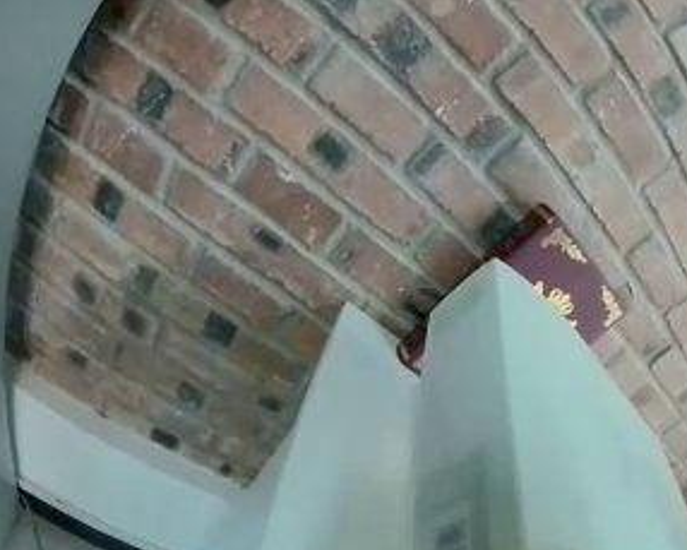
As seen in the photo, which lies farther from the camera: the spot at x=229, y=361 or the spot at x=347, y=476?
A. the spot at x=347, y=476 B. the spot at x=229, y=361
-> B
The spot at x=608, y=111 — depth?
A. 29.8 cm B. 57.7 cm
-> A
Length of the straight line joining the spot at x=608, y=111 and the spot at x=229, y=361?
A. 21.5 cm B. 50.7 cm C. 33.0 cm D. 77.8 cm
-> B
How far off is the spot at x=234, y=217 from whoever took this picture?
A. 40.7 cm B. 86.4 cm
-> A
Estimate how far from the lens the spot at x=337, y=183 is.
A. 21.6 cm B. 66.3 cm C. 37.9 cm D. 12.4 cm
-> C
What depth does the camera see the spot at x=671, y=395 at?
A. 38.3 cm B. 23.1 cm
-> A
